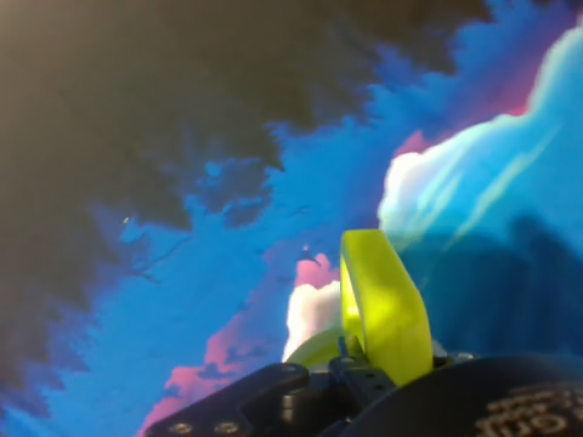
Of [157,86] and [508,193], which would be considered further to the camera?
[508,193]

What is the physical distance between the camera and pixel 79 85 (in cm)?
47.6

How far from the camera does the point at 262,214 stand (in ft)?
1.61

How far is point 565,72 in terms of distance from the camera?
0.53m

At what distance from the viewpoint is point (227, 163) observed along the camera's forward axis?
48.9cm

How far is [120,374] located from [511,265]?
368 millimetres

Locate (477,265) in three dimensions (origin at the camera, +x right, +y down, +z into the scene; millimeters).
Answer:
(175, 44, 514)

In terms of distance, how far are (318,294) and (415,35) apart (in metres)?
0.26

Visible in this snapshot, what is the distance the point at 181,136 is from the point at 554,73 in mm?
359

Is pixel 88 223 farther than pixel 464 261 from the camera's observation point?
No

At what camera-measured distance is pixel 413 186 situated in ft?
1.66

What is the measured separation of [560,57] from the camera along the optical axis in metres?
0.53

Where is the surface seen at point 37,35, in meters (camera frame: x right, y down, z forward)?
(-0.217, -0.156, 0.473)

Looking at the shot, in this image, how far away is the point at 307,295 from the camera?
493 mm

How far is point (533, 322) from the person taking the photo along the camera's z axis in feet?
1.71

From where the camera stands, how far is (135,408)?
0.47m

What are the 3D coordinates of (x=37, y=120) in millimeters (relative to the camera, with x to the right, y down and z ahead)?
(-216, -83, 470)

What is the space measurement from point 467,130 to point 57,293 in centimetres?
39.4

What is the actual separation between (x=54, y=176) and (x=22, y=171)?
0.03 m

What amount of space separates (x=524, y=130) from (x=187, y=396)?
39.4 cm

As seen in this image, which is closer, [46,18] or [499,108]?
[46,18]
